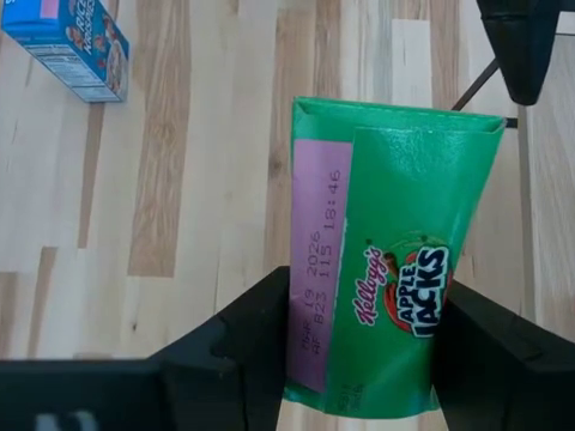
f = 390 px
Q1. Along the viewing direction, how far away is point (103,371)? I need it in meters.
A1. 0.035 meters

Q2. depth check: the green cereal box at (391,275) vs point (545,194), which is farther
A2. point (545,194)

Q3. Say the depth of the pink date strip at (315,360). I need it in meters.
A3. 0.087 meters

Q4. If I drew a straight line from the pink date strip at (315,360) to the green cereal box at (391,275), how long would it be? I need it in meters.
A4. 0.027 meters

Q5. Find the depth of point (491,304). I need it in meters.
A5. 0.077 meters

